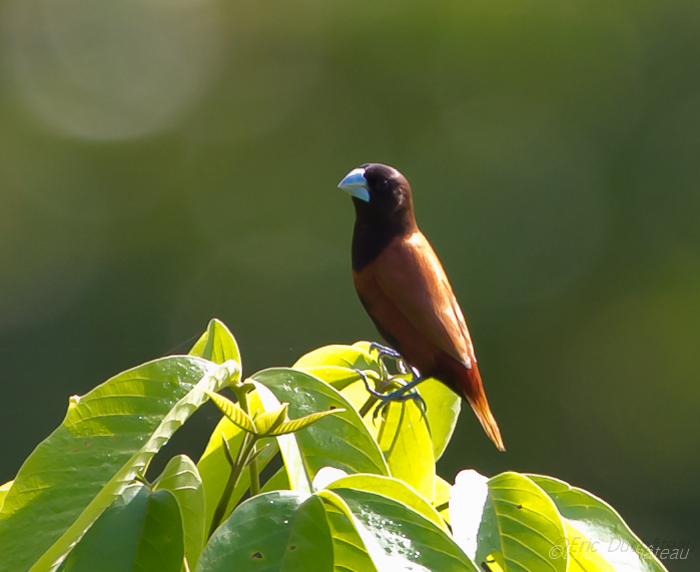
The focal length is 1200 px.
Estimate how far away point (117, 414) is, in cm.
25.0
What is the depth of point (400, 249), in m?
0.428
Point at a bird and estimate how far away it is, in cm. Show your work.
Pixel: (410, 290)
Edge pixels: (356, 169), (500, 450)
Size in pixels = sqrt((500 - 356)**2 + (450 - 169)**2) = 316 px
True size ~ 11.0 cm
Distance from the camera = focal length * true size / size in pixels = 1200 * 11.0 / 316 = 41.8 cm
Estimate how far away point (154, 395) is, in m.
0.252
